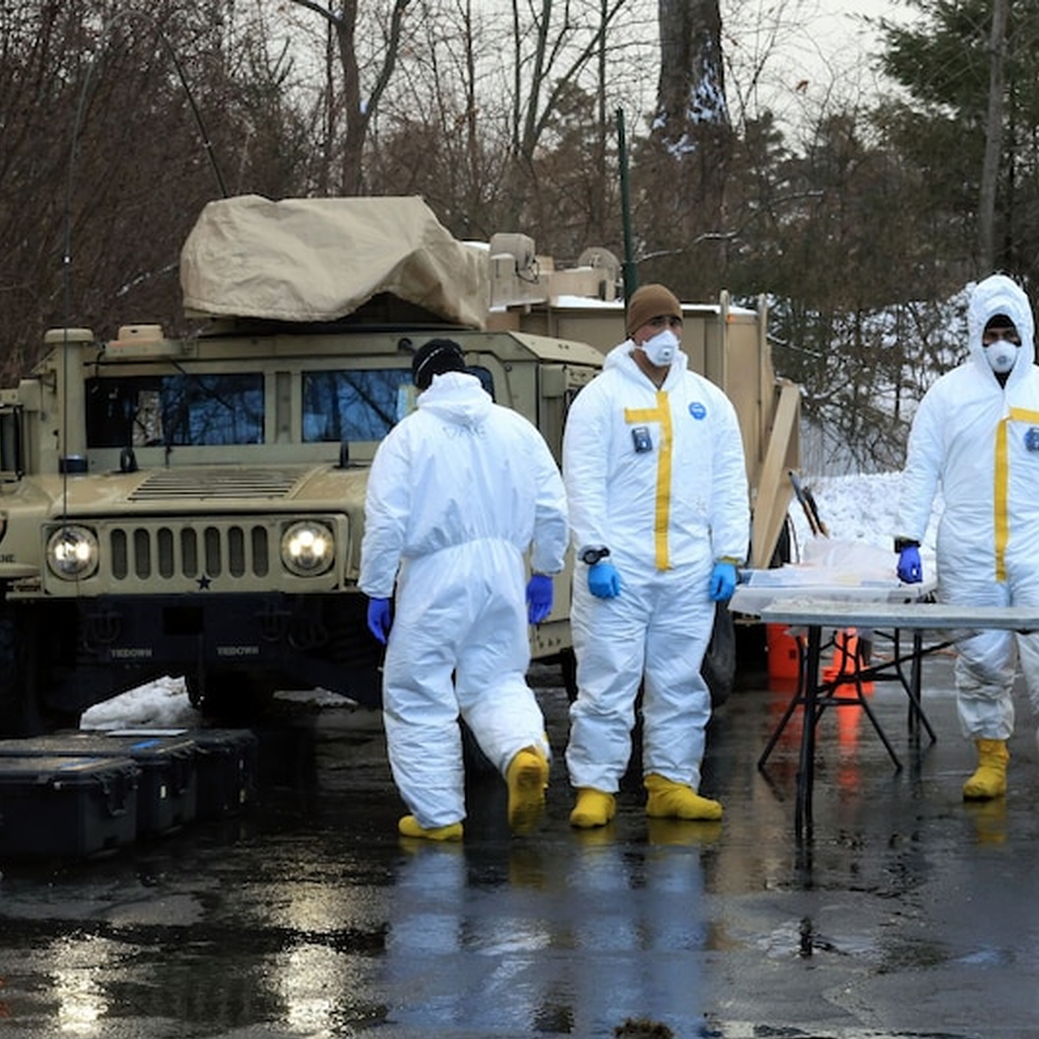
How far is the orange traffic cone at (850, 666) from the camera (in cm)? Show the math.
Endpoints: (837, 630), (855, 699)
Actual size ≈ 35.6 cm
Apparent size = √((855 − 837)² + (699 − 630)²) = 71 px
Focal length ≈ 2470 px
Distance from the camera = focal length × actual size / apparent size = 2470 × 35.6 / 71 = 1238.5 cm
